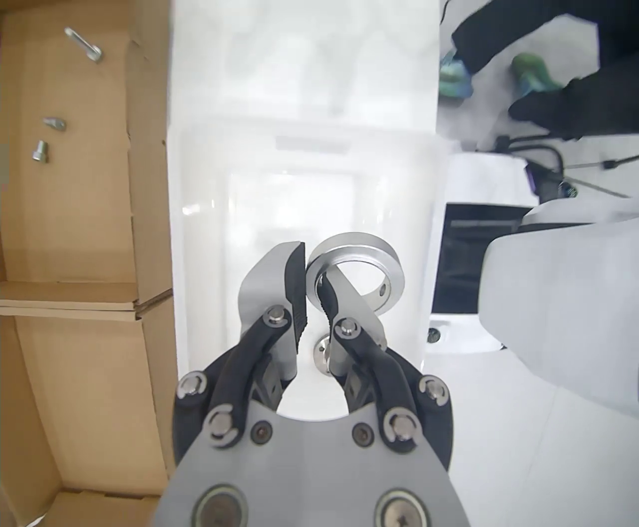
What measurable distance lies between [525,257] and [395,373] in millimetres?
306

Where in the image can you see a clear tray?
(299, 135)

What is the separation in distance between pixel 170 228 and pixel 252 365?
23.0cm

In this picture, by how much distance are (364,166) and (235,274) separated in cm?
18.5

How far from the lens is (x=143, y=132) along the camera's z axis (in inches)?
7.74

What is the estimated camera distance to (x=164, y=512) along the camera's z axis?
0.04 metres

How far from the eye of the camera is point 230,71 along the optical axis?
0.23m

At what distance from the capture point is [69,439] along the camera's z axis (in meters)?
0.28

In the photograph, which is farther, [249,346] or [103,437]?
[103,437]

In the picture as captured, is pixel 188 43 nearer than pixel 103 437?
Yes

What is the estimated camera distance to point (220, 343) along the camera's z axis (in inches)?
10.85

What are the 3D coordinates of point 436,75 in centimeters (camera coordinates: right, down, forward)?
(13.7, -20.9, 24.6)

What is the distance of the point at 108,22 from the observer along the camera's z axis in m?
0.21

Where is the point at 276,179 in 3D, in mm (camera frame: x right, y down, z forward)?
(-37, -93, 254)

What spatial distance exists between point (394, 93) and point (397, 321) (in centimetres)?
25.7

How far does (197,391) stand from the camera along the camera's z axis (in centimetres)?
7.1

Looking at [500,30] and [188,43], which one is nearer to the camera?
[188,43]

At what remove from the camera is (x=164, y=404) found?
0.23 m

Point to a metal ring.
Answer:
(357,243)
